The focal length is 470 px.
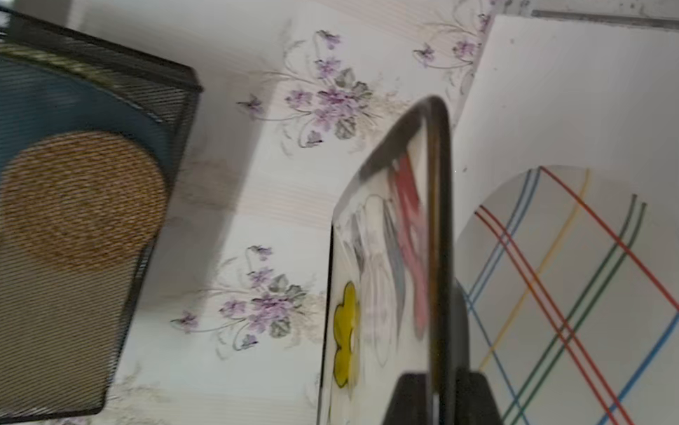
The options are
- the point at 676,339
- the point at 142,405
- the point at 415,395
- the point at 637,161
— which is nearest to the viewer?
the point at 415,395

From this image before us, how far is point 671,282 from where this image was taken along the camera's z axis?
0.737 ft

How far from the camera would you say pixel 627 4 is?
296mm

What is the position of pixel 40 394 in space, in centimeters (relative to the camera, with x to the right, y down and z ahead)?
(-21.6, 12.1, 43.3)

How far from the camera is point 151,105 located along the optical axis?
14.82 inches

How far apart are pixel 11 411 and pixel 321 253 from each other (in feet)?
0.875

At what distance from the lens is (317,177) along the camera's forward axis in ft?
1.713

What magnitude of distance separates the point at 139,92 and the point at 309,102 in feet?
0.548

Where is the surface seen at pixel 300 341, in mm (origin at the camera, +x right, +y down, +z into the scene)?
(-36, 132, 589)

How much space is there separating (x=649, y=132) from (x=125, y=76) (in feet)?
1.169

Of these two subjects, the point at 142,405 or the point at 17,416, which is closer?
the point at 17,416

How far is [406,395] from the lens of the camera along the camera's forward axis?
3.57 inches

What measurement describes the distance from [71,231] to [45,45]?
0.124m

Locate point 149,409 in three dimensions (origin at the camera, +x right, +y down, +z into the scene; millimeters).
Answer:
(-188, 184, 582)

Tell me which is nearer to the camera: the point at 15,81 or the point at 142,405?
the point at 15,81

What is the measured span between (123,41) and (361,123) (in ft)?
0.743

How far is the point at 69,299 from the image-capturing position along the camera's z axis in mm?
416

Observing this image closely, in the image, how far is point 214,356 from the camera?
1.884 feet

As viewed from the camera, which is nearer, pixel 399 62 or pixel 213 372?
pixel 399 62

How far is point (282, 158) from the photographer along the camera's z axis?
508 millimetres

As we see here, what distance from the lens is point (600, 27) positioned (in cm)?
29.9

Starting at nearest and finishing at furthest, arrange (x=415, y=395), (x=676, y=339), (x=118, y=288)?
(x=415, y=395) → (x=676, y=339) → (x=118, y=288)

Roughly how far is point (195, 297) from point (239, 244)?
0.221 ft
